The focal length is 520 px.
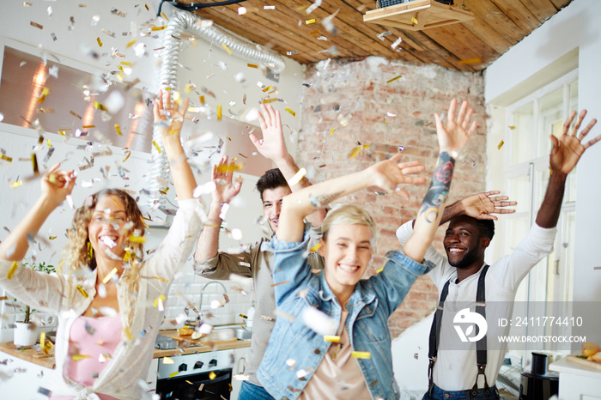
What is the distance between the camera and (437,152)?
13.5 feet

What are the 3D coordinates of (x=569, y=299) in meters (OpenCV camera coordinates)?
(1.67, 0.62, 3.24)

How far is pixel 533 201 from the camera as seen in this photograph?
362 cm

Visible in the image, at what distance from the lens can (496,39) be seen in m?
3.60

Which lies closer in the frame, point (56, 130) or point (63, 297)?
point (63, 297)

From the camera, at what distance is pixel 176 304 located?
12.2 feet

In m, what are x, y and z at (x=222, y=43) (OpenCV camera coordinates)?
(-0.56, -1.13, 3.76)

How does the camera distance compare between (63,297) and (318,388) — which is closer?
(318,388)

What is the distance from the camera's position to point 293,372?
1.44 meters

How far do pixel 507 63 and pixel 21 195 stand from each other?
10.9 feet

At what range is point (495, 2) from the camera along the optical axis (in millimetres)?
3092

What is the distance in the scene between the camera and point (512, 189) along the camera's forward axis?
4.02 meters

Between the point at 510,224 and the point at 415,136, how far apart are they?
979mm

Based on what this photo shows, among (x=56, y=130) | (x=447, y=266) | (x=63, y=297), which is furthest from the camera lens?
(x=56, y=130)

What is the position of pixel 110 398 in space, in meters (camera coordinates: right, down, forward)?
(-0.61, 0.63, 1.66)

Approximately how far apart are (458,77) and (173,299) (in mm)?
2786

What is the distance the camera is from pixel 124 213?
1830 millimetres

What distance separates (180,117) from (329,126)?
2602 millimetres

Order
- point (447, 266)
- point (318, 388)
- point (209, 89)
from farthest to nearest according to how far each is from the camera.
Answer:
1. point (209, 89)
2. point (447, 266)
3. point (318, 388)

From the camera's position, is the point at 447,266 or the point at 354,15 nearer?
the point at 447,266

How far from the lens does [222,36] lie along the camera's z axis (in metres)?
3.73

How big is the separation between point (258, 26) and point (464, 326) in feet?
8.78

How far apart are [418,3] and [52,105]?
7.04 feet
